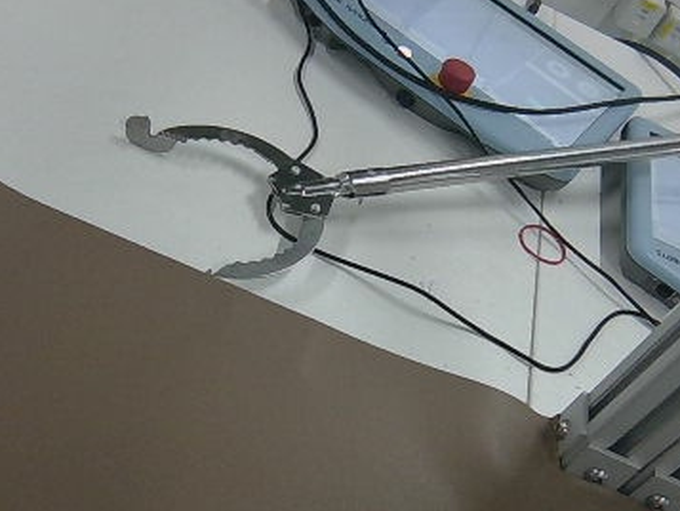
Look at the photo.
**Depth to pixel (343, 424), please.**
37.6 centimetres

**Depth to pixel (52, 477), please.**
31.1 centimetres

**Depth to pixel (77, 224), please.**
39.7 centimetres

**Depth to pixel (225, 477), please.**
33.7 centimetres

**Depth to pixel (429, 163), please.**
65.8 centimetres

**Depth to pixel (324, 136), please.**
69.0 centimetres

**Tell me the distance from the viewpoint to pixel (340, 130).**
70.3 centimetres

